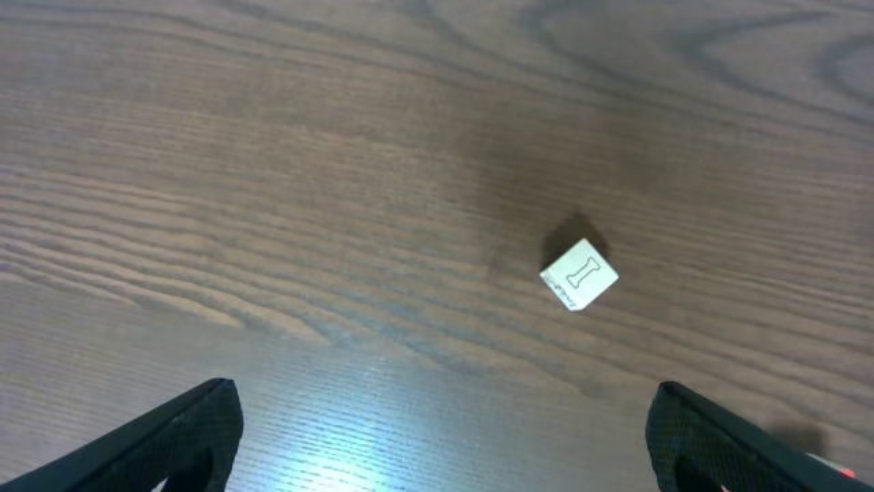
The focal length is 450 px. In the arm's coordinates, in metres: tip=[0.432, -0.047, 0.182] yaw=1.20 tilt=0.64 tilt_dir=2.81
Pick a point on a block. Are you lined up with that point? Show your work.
Block: at (581, 275)
Spot straight below the gripper: (447, 355)
Gap right in the image ~ 0.077 m
Gap up in the image ~ 0.047 m
Image right, in the arm's axes = (cos(yaw), sin(yaw)) = (cos(1.20), sin(1.20)) = (0.362, 0.932)
Image up, in the arm's axes = (-sin(yaw), cos(yaw)) = (-0.932, 0.362)
Move = gap right * image right + gap up * image up = 0.077 * (0.362, 0.932) + 0.047 * (-0.932, 0.362) = (-0.016, 0.089) m
Goal = tip + move = (0.432, -0.047) + (-0.016, 0.089) = (0.416, 0.042) m
Length of the move = sqrt((-0.016)**2 + 0.089**2) = 0.090 m
Lined up (within 0.02 m)? 0.090 >= 0.02, so no
